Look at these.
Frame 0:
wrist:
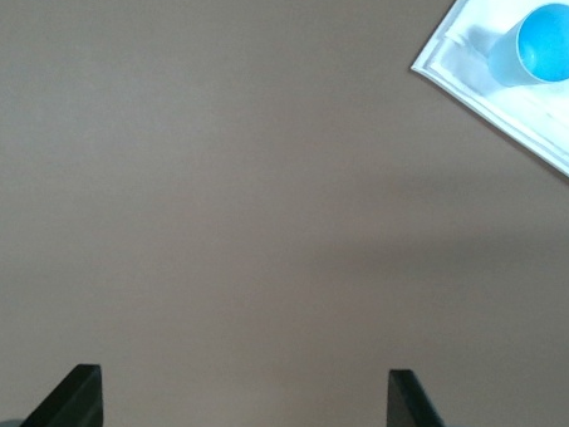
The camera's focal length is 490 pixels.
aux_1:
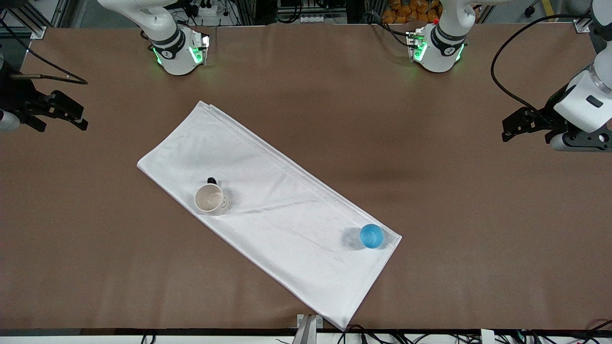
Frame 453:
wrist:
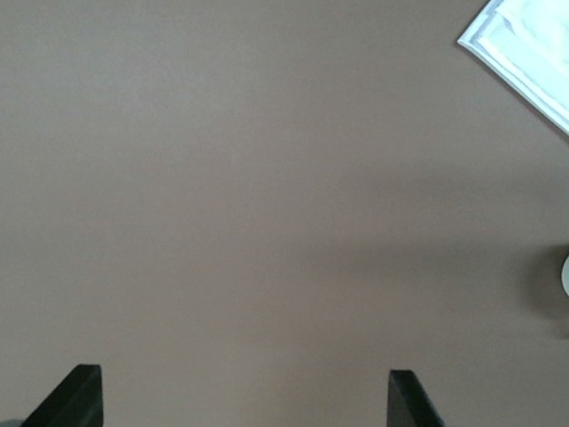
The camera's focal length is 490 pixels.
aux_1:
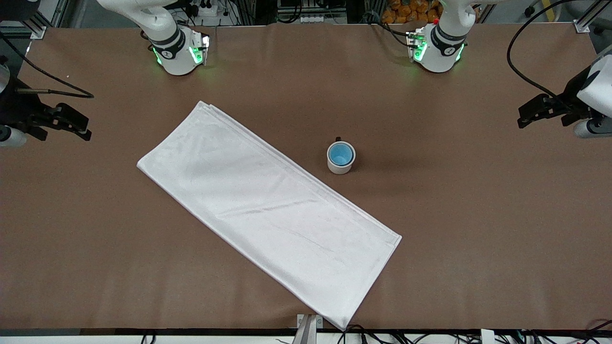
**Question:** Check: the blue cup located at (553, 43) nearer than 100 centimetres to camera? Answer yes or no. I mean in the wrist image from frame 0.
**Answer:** Yes

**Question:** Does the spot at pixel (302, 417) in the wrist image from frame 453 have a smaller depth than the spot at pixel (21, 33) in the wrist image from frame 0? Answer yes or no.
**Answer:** No

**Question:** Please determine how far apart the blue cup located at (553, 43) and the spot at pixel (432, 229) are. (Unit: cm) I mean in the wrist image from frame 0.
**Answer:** ~23.9 centimetres

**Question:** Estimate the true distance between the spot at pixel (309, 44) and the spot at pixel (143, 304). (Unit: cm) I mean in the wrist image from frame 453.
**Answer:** ~37.2 centimetres

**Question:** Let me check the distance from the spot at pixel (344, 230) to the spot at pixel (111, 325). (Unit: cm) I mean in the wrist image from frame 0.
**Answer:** ~29.7 centimetres

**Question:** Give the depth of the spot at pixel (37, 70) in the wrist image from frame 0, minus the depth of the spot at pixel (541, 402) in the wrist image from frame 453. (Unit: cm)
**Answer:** -9.9 centimetres

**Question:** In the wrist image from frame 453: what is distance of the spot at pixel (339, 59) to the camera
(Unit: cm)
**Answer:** ~56.0 centimetres

